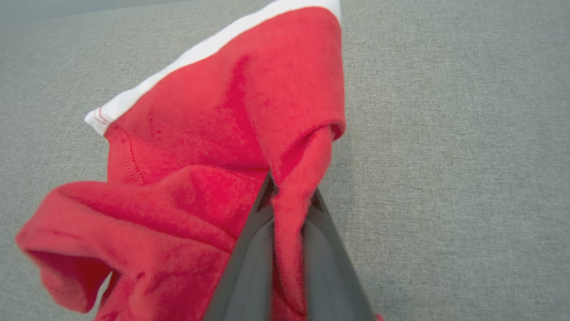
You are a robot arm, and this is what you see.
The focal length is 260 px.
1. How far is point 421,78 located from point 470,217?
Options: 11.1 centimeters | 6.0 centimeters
11.1 centimeters
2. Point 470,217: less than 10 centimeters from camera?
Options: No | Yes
No
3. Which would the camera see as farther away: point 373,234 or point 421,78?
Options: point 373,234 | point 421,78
point 421,78
